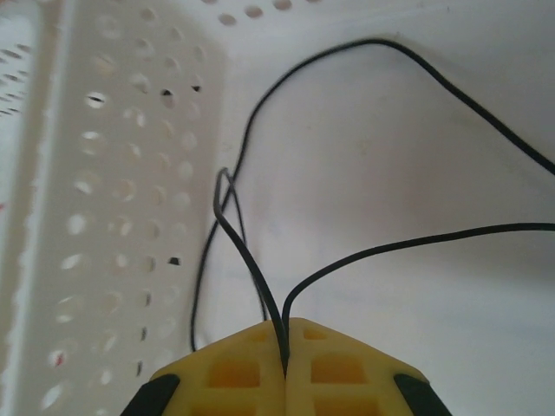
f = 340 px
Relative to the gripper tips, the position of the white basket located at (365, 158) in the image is higher.
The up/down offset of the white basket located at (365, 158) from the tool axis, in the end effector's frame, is 28 millimeters up.
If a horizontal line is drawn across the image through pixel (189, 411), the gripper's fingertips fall above it.
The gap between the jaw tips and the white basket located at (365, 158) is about 86 millimeters.
